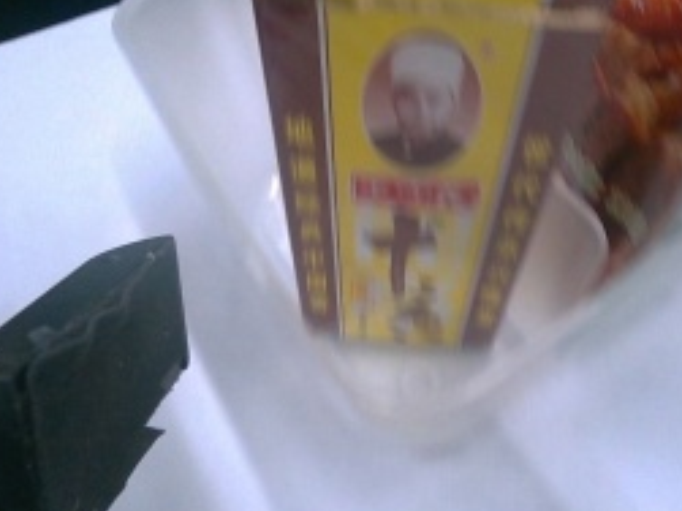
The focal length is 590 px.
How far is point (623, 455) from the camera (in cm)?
16.5
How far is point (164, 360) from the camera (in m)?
0.080
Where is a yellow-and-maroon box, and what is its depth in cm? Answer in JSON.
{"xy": [430, 12], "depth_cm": 9.4}
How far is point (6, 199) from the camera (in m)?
0.259
